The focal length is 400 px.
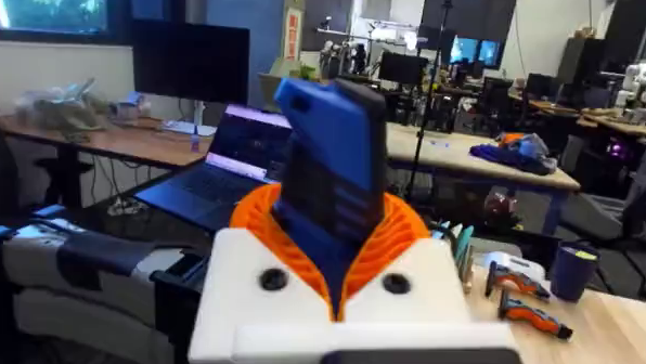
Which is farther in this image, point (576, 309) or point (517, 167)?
point (517, 167)

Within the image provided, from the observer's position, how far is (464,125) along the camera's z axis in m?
6.001

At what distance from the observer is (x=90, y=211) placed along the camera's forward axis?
217.4 centimetres

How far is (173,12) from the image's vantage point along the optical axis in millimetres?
2909

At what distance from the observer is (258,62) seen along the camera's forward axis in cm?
324.3

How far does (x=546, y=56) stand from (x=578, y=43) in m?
0.424

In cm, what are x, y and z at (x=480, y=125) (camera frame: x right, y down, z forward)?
(240.3, -86.8, 598.7)

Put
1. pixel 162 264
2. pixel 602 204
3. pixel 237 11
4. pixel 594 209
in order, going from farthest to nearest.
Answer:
pixel 602 204, pixel 594 209, pixel 237 11, pixel 162 264

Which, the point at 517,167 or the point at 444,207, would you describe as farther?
the point at 444,207

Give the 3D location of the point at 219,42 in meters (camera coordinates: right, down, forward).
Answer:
(-0.474, -0.640, 1.816)

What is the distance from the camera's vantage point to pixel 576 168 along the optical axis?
4712 mm

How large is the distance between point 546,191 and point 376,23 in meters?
4.453

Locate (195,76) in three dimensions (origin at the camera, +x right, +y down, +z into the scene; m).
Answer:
(-0.603, -0.502, 1.883)

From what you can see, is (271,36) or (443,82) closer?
(271,36)

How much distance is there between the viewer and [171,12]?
9.483 feet

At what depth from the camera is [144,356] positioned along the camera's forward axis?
1.294ft

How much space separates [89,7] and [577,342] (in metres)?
2.741

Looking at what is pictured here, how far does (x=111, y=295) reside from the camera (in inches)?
15.13

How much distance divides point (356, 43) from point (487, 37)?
2.076m

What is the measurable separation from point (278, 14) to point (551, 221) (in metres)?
2.483

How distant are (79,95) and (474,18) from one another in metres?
5.737

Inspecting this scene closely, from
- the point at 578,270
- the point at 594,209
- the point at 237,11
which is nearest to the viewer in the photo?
the point at 578,270

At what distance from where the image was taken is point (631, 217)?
235.1 centimetres
